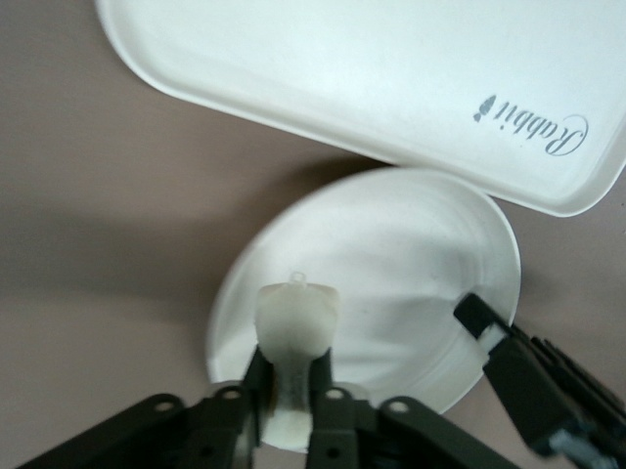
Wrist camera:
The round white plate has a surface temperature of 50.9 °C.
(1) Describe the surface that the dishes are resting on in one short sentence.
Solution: They are resting on a plain, smooth, grey-brown surface.
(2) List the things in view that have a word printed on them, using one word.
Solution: Tray
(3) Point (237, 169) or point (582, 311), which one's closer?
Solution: point (237, 169)
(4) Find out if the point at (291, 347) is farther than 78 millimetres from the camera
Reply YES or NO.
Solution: YES
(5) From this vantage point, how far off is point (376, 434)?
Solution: 108 millimetres
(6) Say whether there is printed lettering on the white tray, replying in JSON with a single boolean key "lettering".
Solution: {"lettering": true}
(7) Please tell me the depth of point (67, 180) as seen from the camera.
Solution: 174 millimetres
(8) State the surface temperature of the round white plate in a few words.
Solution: 50.9 °C
